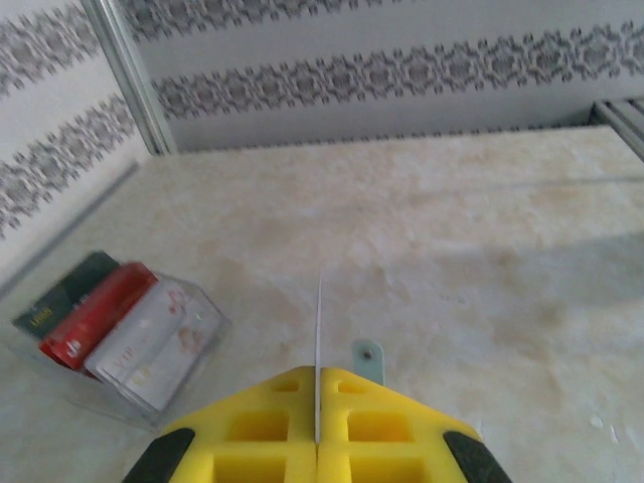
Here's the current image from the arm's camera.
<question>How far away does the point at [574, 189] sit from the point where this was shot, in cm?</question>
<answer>42.6</answer>
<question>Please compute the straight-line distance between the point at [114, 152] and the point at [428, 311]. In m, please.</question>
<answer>0.577</answer>
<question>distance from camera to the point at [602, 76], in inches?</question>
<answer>21.9</answer>
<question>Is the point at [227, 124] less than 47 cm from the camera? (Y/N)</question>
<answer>N</answer>
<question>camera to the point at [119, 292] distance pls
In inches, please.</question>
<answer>12.3</answer>
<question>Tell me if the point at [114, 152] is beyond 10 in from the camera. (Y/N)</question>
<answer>Y</answer>
